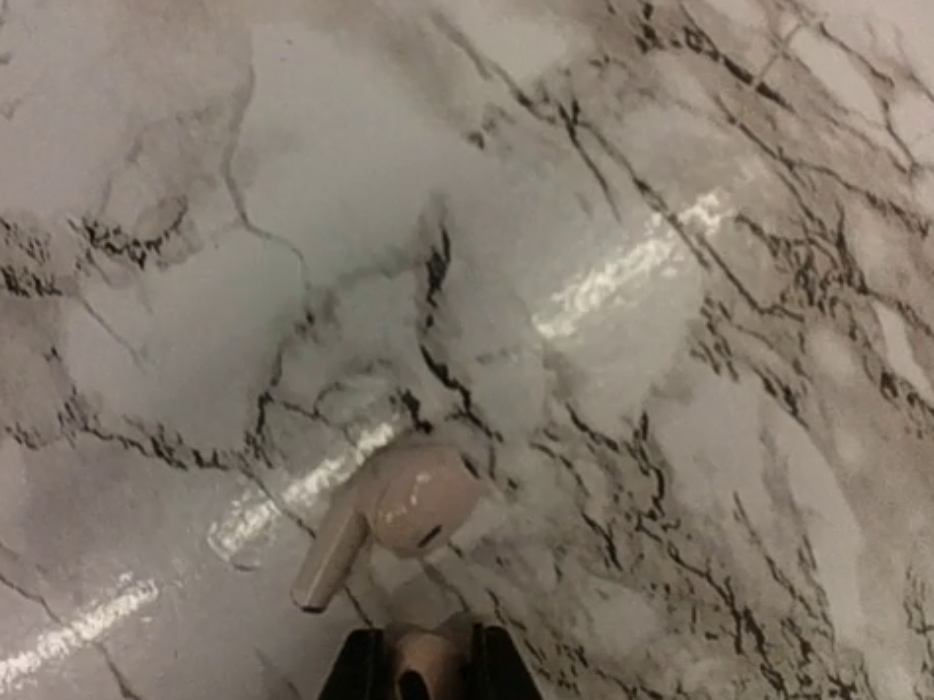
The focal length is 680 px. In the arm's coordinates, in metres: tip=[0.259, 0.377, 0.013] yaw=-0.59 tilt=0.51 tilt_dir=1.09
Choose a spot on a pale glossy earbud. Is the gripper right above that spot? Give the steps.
Pale glossy earbud: pixel (410, 495)
Where the gripper would land: (430, 659)
Error right in the image ≈ -0.002 m
Error up in the image ≈ 0.028 m
Image right, in the arm's axes = (cos(yaw), sin(yaw)) = (cos(-0.59), sin(-0.59)) = (0.831, -0.556)
Image up, in the arm's axes = (-sin(yaw), cos(yaw)) = (0.556, 0.831)
Move = error right × image right + error up × image up = -0.002 × (0.831, -0.556) + 0.028 × (0.556, 0.831) = (0.014, 0.024) m
New position = tip + move = (0.259, 0.377) + (0.014, 0.024) = (0.273, 0.401) m
Length of the move = √(0.014² + 0.024²) = 0.028 m
Lined up (within 0.02 m)? 0.028 ≥ 0.02, so no
